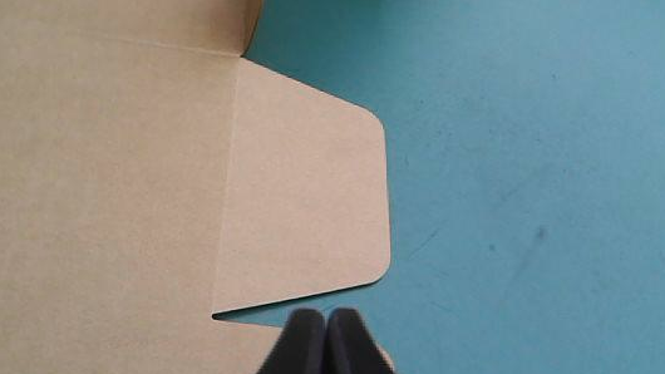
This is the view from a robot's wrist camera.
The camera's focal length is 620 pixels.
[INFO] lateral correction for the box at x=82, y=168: left
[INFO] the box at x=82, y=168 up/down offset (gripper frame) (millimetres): 40 down
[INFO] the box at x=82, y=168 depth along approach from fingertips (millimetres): 232
